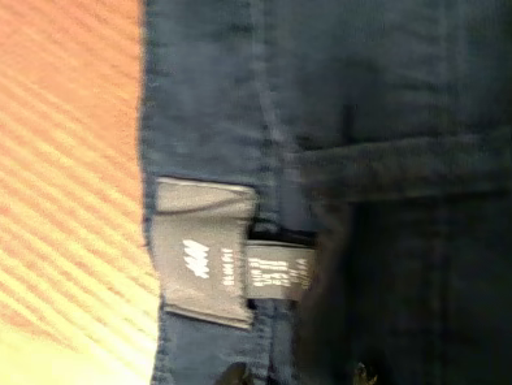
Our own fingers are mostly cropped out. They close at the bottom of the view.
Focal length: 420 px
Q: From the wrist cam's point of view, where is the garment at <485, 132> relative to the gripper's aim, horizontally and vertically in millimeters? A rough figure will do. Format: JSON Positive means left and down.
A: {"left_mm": -47, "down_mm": -48}
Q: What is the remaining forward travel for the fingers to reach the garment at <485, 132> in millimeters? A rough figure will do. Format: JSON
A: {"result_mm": 39}
